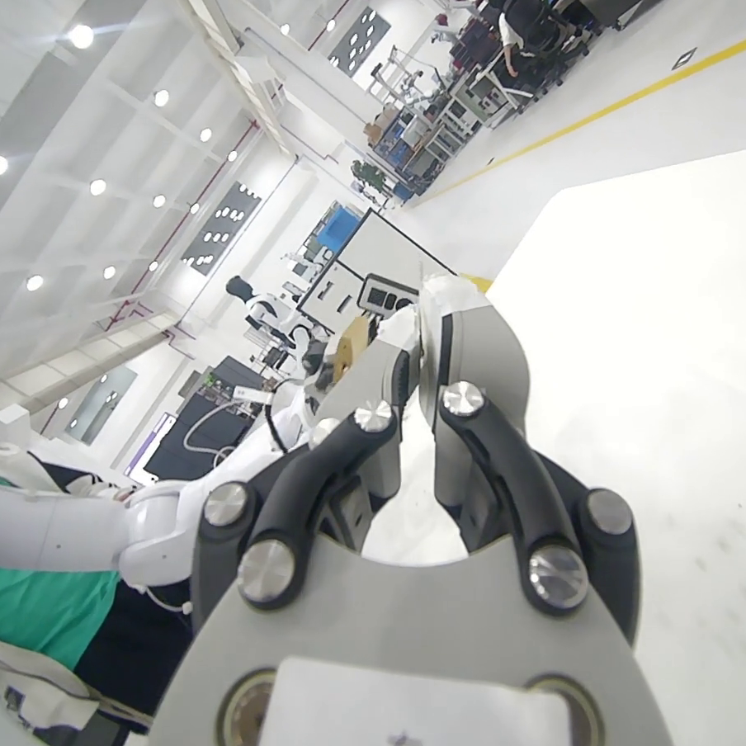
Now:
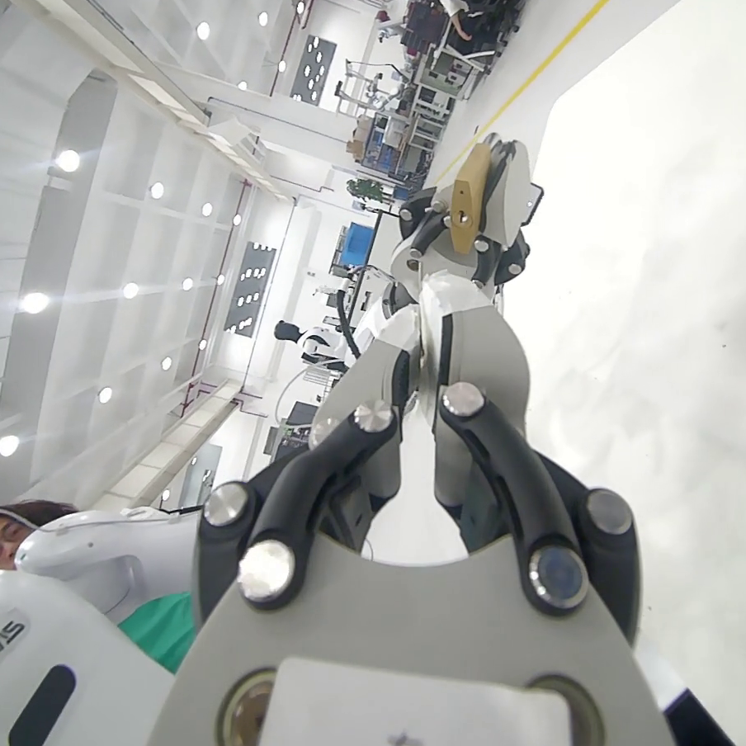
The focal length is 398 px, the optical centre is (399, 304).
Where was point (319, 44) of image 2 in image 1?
[374, 19]
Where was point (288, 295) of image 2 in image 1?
[256, 249]
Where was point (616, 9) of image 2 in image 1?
[653, 106]
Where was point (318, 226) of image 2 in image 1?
[311, 192]
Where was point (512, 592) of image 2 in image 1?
on the gripper
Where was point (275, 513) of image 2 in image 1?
on the gripper
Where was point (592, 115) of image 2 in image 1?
[578, 221]
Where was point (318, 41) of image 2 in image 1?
[375, 16]
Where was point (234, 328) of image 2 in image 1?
[191, 261]
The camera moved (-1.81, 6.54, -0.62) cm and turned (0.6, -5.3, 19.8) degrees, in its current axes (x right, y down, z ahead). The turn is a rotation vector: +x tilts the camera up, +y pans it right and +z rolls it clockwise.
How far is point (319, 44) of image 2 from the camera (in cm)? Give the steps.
In image 1: (374, 19)
Lens distortion: too large to triangulate
Depth by eye ≈ 621.9 cm
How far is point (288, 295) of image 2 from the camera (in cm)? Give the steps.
In image 1: (256, 249)
Lens distortion: small
Without the rotation = (256, 249) rotated by (-0.6, 5.3, -19.8) degrees = (287, 299)
Parallax in y = 299 - 295 = 4 px, too small to triangulate
Depth by eye ≈ 653.0 cm
